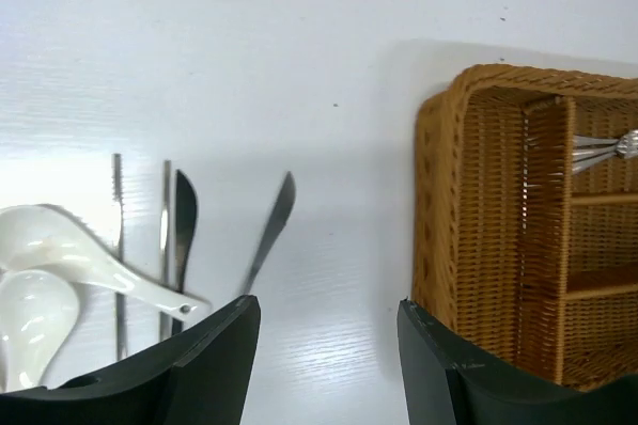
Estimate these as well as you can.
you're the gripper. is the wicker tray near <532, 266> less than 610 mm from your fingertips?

yes

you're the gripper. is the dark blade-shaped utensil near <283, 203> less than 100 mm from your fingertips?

no

